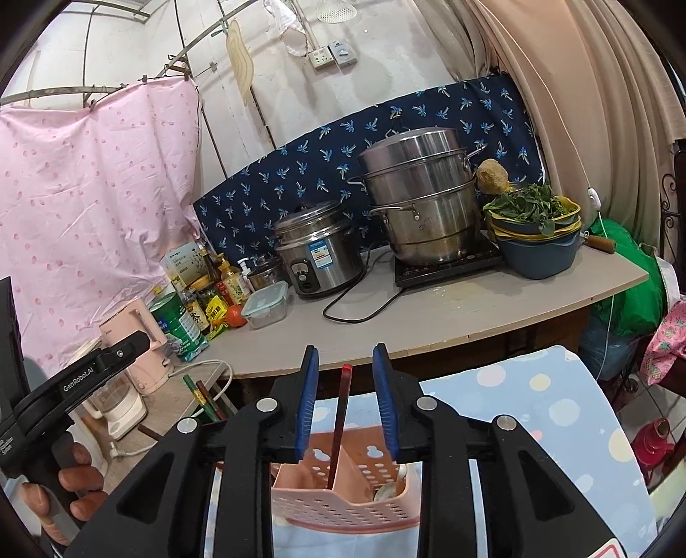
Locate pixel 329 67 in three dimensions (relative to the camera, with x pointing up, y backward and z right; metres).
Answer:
(0.904, -0.807, -0.065)

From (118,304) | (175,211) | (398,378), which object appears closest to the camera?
(398,378)

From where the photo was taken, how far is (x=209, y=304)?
0.914m

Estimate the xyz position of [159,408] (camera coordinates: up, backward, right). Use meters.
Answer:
(-0.290, -0.481, -0.449)

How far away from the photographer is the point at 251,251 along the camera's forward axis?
1.156 metres

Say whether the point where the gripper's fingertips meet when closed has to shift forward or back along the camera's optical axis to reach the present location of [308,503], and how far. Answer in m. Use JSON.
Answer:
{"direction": "forward", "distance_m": 0.052}

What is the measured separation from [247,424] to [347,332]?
530 mm

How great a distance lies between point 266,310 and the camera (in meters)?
0.744

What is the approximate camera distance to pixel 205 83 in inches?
34.41

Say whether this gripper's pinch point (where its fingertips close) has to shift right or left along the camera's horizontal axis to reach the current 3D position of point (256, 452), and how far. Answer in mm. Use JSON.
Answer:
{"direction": "left", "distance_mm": 24}

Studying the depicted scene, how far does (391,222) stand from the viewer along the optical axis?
625mm

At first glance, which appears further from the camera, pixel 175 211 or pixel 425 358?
pixel 175 211

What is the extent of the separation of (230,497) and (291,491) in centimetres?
17.5

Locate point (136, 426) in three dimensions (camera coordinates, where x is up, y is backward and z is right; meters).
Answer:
(-0.330, -0.423, -0.497)

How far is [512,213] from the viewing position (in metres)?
0.451

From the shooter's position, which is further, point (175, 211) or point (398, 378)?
point (175, 211)

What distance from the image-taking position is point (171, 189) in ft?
2.941

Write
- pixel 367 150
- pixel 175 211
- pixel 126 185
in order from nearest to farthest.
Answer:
pixel 367 150, pixel 126 185, pixel 175 211

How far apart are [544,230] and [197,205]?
1295 millimetres

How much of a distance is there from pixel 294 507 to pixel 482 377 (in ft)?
1.078

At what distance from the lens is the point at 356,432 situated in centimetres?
21.2

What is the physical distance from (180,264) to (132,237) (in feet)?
0.841

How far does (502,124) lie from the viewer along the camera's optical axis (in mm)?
643

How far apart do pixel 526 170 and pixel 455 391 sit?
0.755 m

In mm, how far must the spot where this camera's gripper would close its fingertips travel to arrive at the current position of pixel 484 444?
80

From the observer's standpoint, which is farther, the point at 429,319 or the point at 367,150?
the point at 367,150

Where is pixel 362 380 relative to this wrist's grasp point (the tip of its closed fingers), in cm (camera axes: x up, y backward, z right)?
(-15.6, -40.2, 3.7)
